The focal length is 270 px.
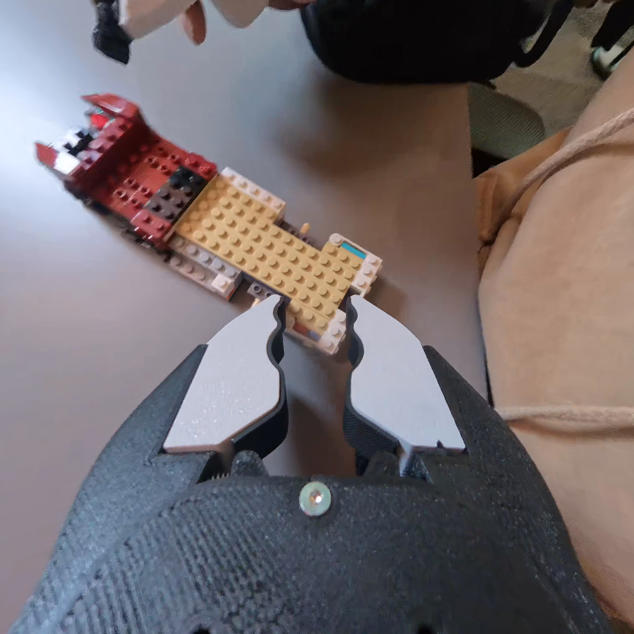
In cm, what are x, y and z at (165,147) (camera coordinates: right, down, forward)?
(-8.5, -9.5, 14.9)

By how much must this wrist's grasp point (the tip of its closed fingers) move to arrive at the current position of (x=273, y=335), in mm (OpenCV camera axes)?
(-16, 16, -45)

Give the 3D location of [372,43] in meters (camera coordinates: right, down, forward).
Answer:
(0.040, -0.197, 0.191)

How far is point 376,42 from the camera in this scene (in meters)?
0.191

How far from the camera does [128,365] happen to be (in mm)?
143

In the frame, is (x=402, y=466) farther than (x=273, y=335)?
No

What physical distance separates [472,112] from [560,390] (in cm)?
34.7

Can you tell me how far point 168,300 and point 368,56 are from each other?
0.222 metres

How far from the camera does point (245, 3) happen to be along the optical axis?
0.124 meters

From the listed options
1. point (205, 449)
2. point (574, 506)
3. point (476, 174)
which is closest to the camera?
point (205, 449)

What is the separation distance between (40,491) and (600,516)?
0.254 m

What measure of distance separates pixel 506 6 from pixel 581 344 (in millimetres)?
293

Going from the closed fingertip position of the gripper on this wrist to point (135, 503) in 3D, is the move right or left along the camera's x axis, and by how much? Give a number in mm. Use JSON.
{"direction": "left", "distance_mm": 35}

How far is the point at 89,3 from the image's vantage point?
0.602 feet

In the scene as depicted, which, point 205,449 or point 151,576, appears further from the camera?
point 205,449

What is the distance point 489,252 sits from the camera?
0.643ft

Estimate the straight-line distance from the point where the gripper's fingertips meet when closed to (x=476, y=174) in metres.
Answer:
0.338

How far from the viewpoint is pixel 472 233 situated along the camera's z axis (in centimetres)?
19.5

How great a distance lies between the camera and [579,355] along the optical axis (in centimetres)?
12.4

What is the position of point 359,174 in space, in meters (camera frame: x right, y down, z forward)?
(0.030, -0.102, 0.190)

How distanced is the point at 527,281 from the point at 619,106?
10.6 cm

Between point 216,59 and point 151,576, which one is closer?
point 151,576

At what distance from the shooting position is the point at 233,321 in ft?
0.345

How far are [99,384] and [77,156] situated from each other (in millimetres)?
119

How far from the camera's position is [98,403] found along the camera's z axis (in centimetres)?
13.7

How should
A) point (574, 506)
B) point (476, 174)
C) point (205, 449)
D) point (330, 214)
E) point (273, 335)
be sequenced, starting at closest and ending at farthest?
1. point (205, 449)
2. point (273, 335)
3. point (574, 506)
4. point (330, 214)
5. point (476, 174)

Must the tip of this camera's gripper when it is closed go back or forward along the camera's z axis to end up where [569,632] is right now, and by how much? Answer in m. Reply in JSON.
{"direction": "back", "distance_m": 0.108}
